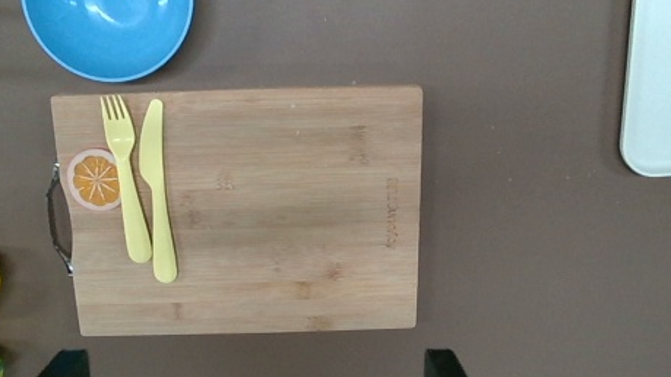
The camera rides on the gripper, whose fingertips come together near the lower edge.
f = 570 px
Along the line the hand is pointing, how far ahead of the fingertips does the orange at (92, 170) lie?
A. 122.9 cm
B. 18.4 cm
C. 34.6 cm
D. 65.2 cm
C.
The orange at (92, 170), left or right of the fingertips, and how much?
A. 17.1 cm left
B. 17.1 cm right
A.
